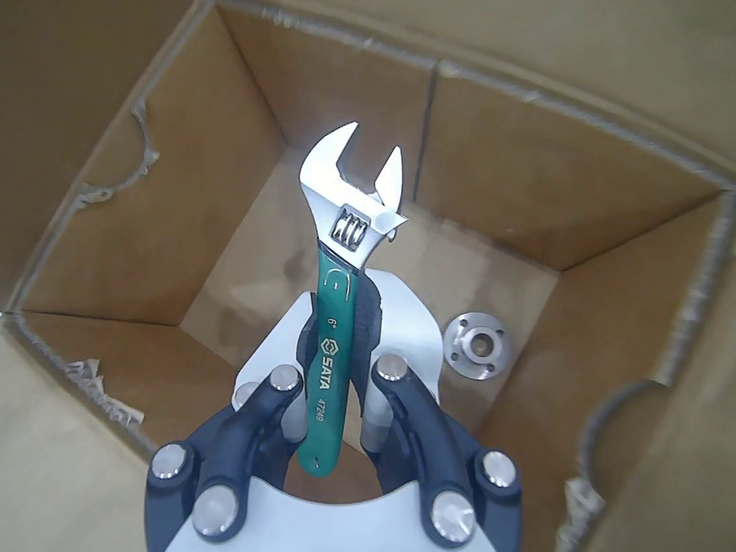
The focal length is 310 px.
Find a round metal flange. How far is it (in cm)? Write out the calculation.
Position in the image: (477, 342)
Endpoints: (478, 312), (478, 379)
Apparent span = 379 - 312 = 67 px
Actual span ≈ 5.6 cm
Depth = focal length × actual span / apparent span = 310 × 5.6 / 67 = 25.9 cm
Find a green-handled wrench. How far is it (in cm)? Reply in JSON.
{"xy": [351, 219], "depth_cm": 11.4}
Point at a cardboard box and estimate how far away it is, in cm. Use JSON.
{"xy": [128, 126], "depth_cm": 18.1}
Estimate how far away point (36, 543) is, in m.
0.123
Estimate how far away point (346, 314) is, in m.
0.122
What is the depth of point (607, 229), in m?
0.181
